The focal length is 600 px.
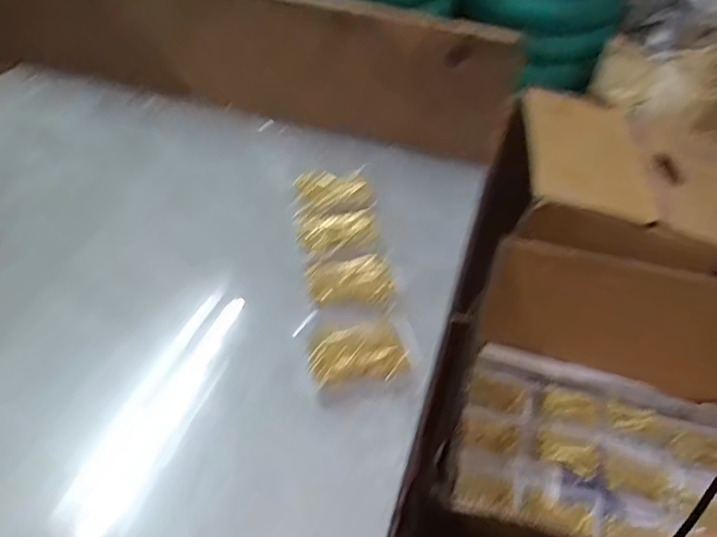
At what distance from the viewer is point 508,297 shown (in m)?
0.733

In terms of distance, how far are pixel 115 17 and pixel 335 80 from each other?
0.890 feet

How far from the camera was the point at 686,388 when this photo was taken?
0.756m

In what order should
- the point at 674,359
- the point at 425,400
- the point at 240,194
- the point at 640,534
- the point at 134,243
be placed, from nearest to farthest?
the point at 425,400 < the point at 134,243 < the point at 240,194 < the point at 640,534 < the point at 674,359

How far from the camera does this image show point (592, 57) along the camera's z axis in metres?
1.552

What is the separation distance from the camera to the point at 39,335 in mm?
458

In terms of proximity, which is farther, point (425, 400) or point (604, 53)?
point (604, 53)

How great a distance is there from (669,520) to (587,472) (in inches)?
3.76

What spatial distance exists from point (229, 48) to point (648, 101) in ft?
3.541

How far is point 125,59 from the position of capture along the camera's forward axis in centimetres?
74.9

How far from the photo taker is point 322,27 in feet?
2.283

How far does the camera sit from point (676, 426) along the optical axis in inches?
30.25

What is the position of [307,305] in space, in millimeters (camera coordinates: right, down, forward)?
(-40, 30, 470)

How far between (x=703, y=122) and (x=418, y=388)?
4.315 ft

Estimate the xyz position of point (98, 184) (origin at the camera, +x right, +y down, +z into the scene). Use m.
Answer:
(-0.252, -0.081, 0.576)

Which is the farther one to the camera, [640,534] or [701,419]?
[701,419]

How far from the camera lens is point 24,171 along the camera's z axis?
593 millimetres

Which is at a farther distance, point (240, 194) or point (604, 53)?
point (604, 53)

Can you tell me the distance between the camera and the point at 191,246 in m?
0.531

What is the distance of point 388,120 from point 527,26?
1.092 metres

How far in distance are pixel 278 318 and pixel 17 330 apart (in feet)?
0.662

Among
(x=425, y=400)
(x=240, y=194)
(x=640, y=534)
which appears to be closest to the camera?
(x=425, y=400)

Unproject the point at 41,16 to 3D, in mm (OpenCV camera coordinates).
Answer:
(-392, -312, 735)
